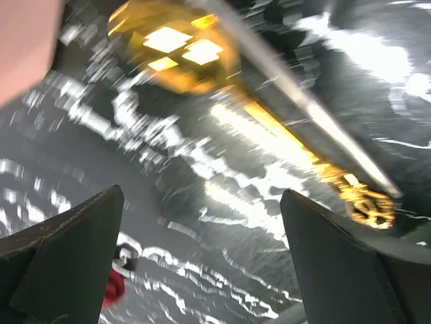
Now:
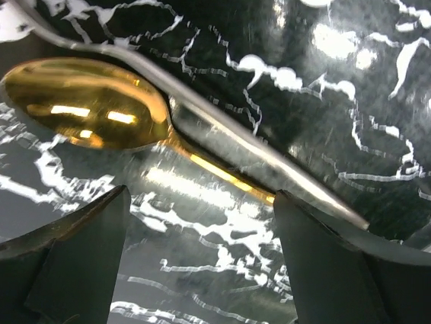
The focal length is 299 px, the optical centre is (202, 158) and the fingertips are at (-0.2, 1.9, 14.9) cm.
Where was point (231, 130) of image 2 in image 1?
[287, 83]
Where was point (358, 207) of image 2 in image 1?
[391, 174]
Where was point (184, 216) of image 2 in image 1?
[231, 164]
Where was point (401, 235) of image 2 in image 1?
out of view
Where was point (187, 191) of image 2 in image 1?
[239, 139]
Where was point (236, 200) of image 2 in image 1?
[280, 154]
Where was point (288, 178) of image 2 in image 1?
[332, 137]
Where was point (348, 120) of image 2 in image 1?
[388, 84]
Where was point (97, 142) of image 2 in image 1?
[171, 82]
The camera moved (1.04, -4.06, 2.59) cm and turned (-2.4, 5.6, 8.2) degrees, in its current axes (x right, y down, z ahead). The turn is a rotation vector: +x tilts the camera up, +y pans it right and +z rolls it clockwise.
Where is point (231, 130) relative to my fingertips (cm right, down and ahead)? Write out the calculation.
Match in image 1: (287, 83)
Lens distortion: small
Corrected for the turn = (287, 83) rotated by (2.4, -5.6, -8.2) degrees = (245, 62)
Parallax in y = 62 - 130 = -68 px
Pixels from centre = 62 - 158 = -96 px
Depth = (focal length * move down - pixels from centre * move ahead) / parallax = (299 * (-4.06) - (-96) * 2.59) / (-68) = (-1213.94 - (-248.64)) / (-68) = -965.3 / (-68) = 14.2 cm
Right of the camera = (x - centre x) * depth / focal length = (231 - 202) * 14.2 / 299 = 1.4 cm
Down from the camera = (y - centre y) * depth / focal length = (130 - 158) * 14.2 / 299 = -1.3 cm
Offset = (right, down, depth) - fingertips = (1.4, -1.3, 14.2) - (-0.2, 1.9, 14.9) = (1.6, -3.2, -0.7) cm
Is that point where the fingertips would close? no
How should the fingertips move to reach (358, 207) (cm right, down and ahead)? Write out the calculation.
Match in image 1: (391, 174)
Lens distortion: small
Corrected for the turn = (391, 174) rotated by (2.4, -5.6, -8.2) degrees = (352, 137)
Parallax in y = 137 - 207 = -70 px
Pixels from centre = 137 - 158 = -21 px
Depth = (focal length * move down - pixels from centre * move ahead) / parallax = (299 * (-4.06) - (-21) * 2.59) / (-70) = (-1213.94 - (-54.39)) / (-70) = -1159.55 / (-70) = 16.6 cm
Right of the camera = (x - centre x) * depth / focal length = (358 - 202) * 16.6 / 299 = 8.7 cm
Down from the camera = (y - centre y) * depth / focal length = (207 - 158) * 16.6 / 299 = 2.7 cm
Offset = (right, down, depth) - fingertips = (8.7, 2.7, 16.6) - (-0.2, 1.9, 14.9) = (8.9, 0.8, 1.7) cm
Is that point where the fingertips would close? no
